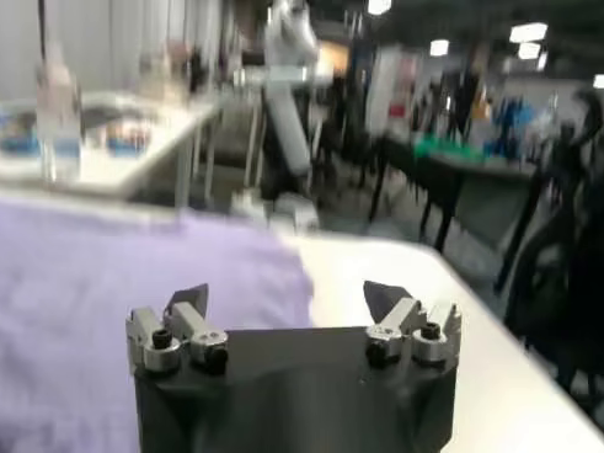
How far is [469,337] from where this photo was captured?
475 millimetres

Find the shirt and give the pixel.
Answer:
[47, 296]

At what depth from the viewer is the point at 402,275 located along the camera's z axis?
1.940ft

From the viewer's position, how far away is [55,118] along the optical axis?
735mm

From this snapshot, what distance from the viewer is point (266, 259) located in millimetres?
556

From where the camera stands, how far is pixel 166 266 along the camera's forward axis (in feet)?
1.616

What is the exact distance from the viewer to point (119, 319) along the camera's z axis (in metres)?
0.387
